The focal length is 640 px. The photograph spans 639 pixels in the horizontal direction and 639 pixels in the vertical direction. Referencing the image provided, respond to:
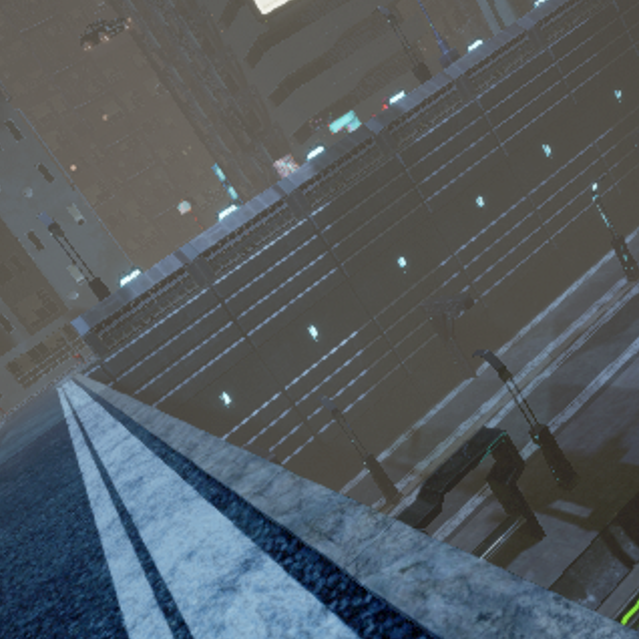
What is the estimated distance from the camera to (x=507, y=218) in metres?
36.6

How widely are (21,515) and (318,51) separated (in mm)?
43682

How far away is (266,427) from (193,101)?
105 feet

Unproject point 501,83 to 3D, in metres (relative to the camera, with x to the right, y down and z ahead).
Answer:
(9.88, -12.66, 36.85)

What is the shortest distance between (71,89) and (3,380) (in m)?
37.7

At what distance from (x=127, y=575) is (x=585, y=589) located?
60.3 feet

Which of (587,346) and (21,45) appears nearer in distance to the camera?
(587,346)

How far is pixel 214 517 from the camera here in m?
3.61

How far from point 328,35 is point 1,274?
2751cm

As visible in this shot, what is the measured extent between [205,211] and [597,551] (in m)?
58.0

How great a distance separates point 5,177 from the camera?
3971 centimetres

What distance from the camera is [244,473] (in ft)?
12.5

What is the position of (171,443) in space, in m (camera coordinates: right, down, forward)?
(-1.33, 1.13, 5.63)

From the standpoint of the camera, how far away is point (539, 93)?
125ft

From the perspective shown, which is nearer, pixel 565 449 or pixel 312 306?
pixel 565 449

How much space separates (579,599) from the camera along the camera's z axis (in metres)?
18.1

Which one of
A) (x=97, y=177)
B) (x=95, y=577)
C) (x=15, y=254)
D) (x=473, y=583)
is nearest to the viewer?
(x=473, y=583)

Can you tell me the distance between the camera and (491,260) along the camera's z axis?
118 ft

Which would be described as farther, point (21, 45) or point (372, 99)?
point (21, 45)

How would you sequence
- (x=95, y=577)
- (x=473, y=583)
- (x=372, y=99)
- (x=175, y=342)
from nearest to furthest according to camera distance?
(x=473, y=583)
(x=95, y=577)
(x=175, y=342)
(x=372, y=99)

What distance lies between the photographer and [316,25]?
45625 millimetres

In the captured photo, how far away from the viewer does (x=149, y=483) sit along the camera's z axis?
497cm

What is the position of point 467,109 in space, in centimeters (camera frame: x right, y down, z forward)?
(784, -1099, 3585)
